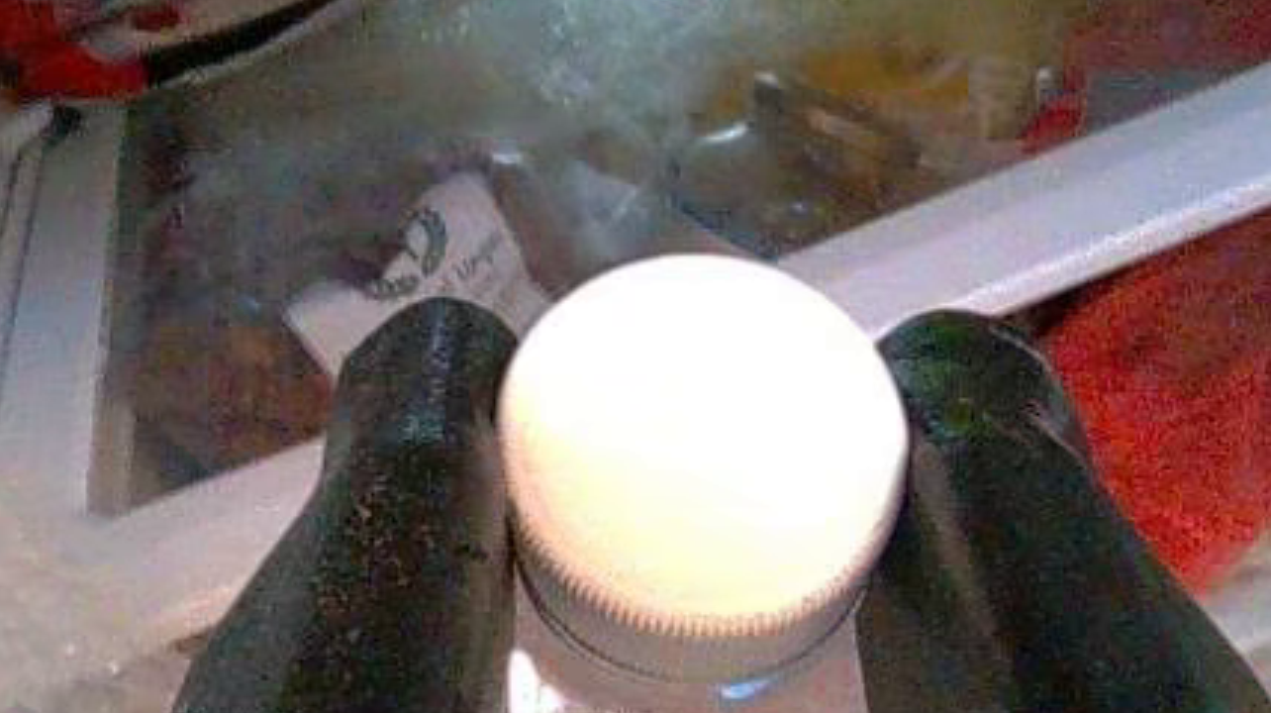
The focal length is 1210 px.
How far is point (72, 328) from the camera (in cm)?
29.6
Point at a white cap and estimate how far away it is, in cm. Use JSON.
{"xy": [702, 417], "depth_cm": 8.4}
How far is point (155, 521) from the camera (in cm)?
26.9
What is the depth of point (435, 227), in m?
0.359
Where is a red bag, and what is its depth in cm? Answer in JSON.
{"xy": [1186, 357], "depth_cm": 36.7}
